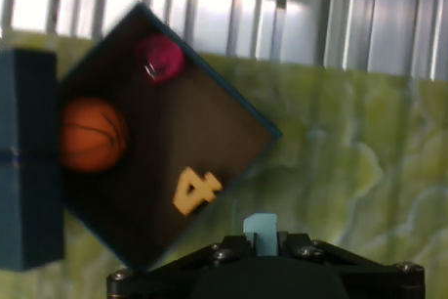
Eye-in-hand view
The orange basketball width? (Unit: centimeters) Leave out the unit. 4.9
distance camera the orange basketball
(Unit: centimeters) Leave out the unit. 33.0
Checking: how far is the gift box seen at (x=10, y=171) from the orange basketball seen at (x=94, y=131)? (Unit: centimeters) Leave out the unit. 6.1
distance camera the gift box seen at (x=10, y=171)
(Unit: centimeters) Leave out the unit. 29.0
